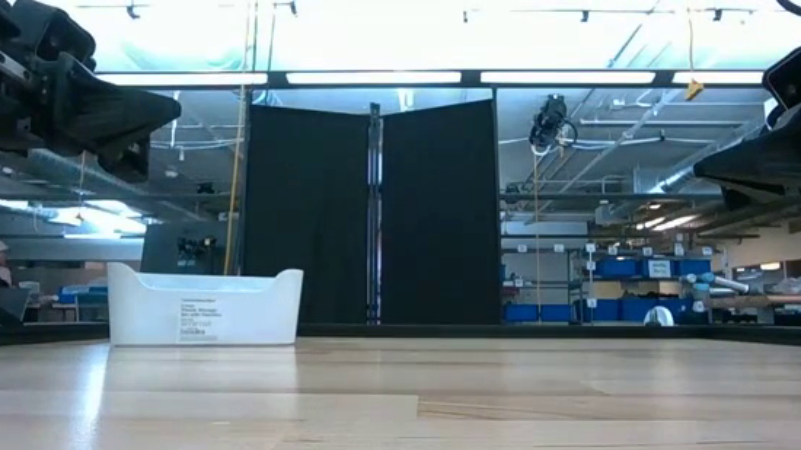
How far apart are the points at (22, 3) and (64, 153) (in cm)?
11.3
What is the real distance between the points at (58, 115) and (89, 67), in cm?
11.4
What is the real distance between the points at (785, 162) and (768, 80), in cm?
9.6
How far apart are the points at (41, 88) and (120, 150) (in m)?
0.068
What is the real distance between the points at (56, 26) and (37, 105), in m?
0.076
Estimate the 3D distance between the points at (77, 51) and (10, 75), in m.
0.095
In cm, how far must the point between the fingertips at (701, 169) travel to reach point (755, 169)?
3.4
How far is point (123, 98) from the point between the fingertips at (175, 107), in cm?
3.6
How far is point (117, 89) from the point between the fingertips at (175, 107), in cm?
4.0
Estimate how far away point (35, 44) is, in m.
0.358
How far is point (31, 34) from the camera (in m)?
0.359
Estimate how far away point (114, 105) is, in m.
0.359
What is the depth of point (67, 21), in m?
0.379
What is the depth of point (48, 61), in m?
0.342
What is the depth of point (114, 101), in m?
0.360
